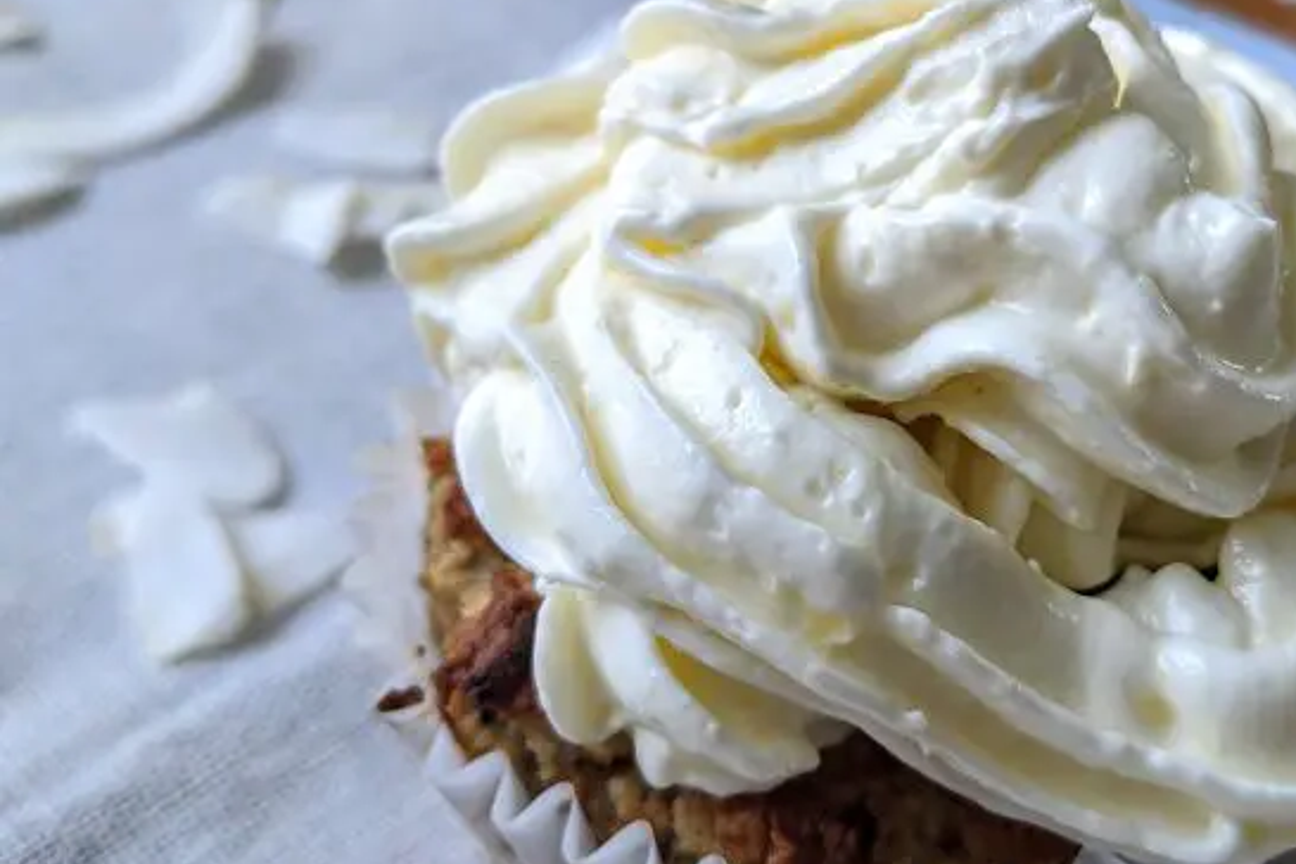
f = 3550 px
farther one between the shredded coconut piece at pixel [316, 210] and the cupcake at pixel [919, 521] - the shredded coconut piece
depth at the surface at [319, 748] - 262 millimeters
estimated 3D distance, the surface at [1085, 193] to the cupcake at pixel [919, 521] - 24 millimeters
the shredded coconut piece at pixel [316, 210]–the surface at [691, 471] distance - 102 millimeters
